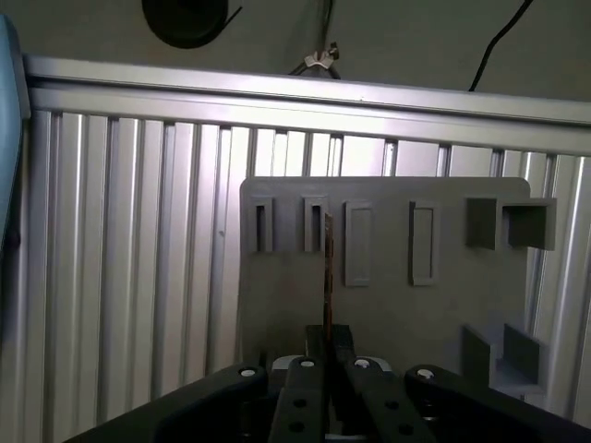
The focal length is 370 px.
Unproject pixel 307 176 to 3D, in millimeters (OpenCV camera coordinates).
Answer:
(8, -34, 253)

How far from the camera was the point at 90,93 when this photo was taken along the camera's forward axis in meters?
0.254

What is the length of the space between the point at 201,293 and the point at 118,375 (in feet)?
0.291

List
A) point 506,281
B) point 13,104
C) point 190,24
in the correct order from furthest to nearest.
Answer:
point 190,24
point 506,281
point 13,104

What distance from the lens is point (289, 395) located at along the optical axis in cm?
9.4

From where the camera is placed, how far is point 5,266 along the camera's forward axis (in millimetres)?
260

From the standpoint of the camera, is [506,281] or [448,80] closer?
[506,281]

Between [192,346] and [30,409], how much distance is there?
13.1 centimetres

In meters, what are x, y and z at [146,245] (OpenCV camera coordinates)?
(-0.108, 0.015, 0.262)

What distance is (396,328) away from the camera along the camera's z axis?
263mm

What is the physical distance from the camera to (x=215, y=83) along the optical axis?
0.830 feet

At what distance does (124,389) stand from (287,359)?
201 millimetres

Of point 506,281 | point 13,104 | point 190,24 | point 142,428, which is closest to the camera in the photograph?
point 142,428

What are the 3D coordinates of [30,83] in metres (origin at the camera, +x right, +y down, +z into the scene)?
(-0.187, -0.100, 0.254)

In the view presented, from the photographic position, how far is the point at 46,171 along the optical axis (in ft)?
0.838

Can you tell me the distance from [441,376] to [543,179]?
0.721ft

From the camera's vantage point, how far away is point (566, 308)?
0.273 m

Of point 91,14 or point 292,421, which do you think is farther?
point 91,14

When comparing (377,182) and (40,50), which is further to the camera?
(40,50)

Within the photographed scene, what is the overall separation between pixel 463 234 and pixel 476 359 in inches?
3.39

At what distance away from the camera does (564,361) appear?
27.6cm

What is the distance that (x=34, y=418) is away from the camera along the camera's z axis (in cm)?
27.0

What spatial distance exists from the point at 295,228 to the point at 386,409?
172mm
